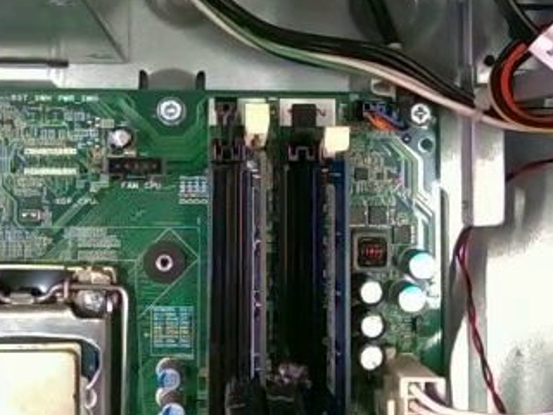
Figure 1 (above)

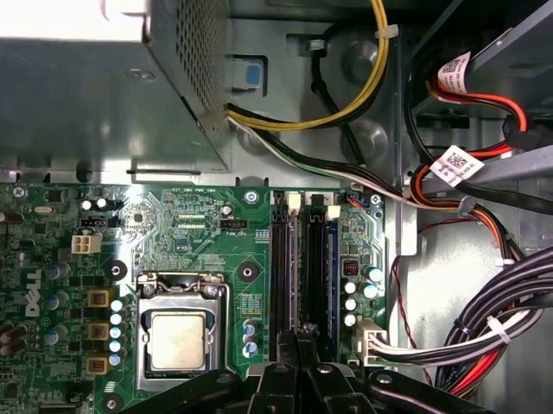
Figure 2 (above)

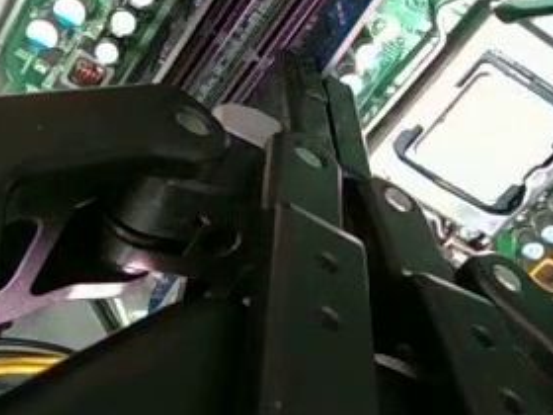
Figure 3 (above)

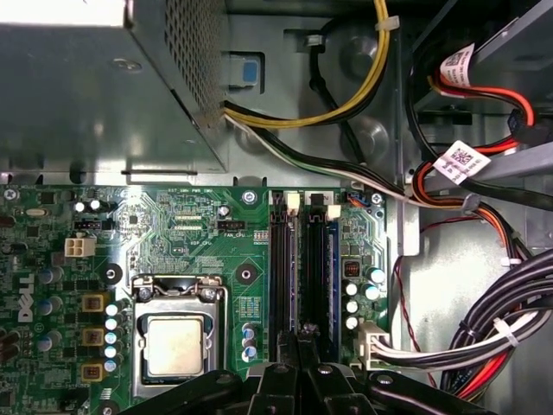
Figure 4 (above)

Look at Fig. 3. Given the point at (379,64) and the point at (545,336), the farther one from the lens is the point at (379,64).
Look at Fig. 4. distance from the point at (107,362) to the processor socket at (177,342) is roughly 4 cm
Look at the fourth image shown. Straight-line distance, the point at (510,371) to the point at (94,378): 25 cm.
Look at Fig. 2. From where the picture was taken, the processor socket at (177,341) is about 19 cm away.
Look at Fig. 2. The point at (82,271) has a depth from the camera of 19 cm.
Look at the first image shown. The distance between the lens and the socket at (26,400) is 19 cm.
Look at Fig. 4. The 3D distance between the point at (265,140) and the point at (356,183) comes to 6 cm.
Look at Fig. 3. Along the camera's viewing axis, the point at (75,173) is 10 cm out.
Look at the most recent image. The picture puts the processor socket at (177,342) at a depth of 18 cm.
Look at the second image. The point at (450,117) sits 21 cm from the camera.
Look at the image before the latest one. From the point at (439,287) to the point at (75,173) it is 5 cm.
